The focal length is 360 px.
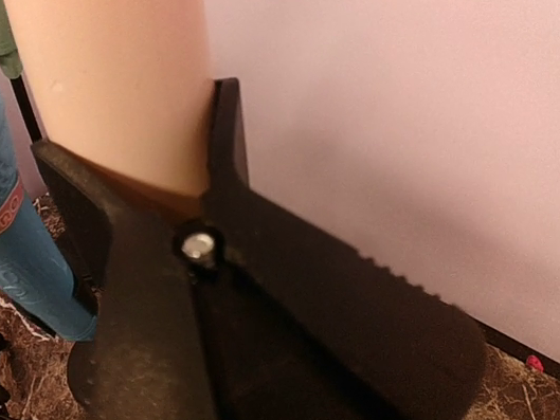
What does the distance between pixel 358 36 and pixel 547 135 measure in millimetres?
173

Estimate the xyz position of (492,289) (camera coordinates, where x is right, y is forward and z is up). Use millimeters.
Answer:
(214, 315, -78)

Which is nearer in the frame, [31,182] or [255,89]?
[255,89]

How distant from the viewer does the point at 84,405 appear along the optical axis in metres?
0.080

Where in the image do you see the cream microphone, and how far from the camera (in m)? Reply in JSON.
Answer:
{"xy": [103, 66], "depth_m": 0.044}

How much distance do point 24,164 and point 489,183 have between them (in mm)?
659

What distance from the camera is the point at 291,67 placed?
34.0 centimetres

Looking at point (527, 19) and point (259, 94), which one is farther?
point (259, 94)

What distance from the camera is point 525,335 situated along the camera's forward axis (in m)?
0.309

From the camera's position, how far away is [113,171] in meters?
0.053

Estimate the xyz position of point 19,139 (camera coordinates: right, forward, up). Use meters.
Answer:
(-0.434, 0.490, 0.122)

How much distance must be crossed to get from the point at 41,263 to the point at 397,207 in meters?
0.312

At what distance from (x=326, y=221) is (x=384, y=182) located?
0.101 metres

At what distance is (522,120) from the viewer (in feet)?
0.746

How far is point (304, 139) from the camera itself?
1.249ft

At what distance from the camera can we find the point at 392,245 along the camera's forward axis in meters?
0.378

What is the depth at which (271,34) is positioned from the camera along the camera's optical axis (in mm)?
333

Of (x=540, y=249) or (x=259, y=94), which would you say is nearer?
(x=540, y=249)
